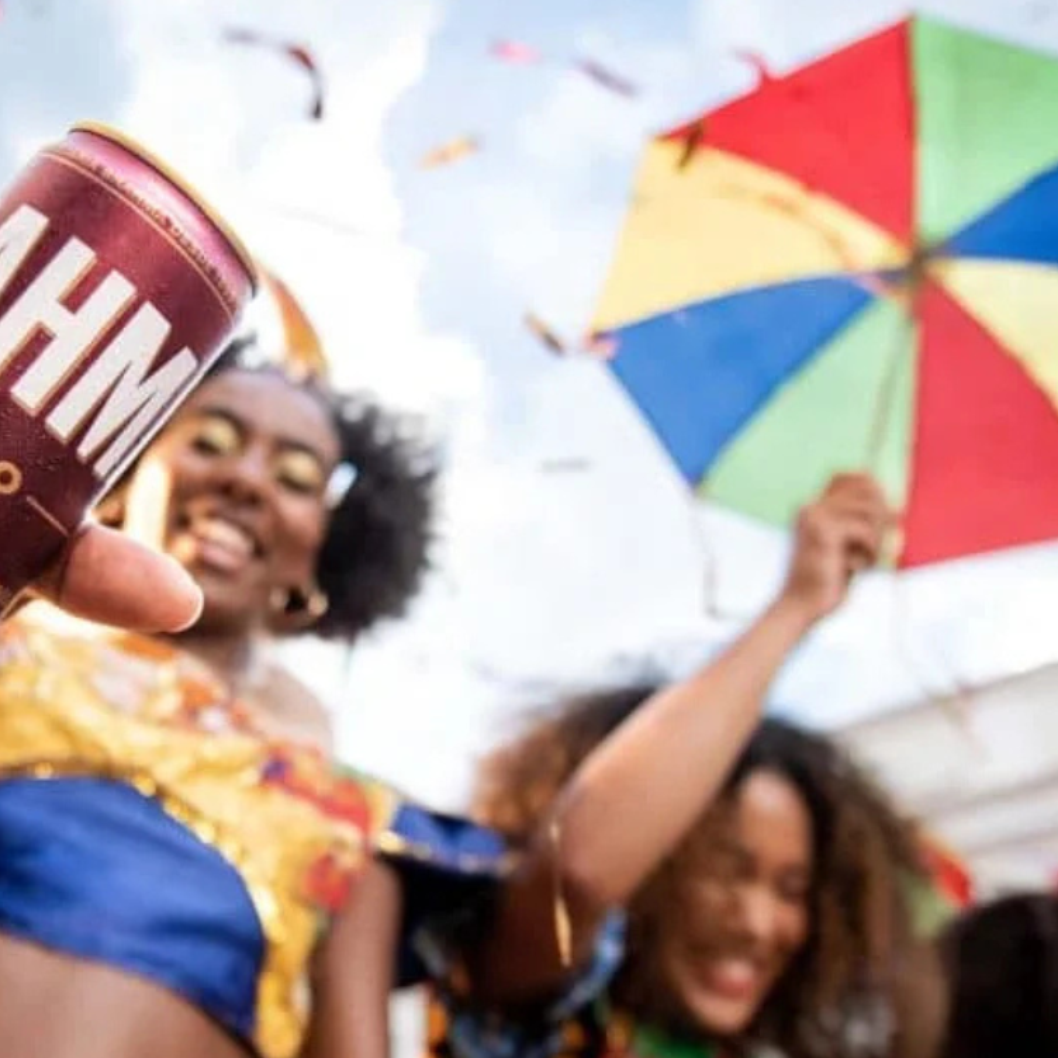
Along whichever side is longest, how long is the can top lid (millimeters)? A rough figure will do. 49 mm
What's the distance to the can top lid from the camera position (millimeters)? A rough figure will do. 387 mm
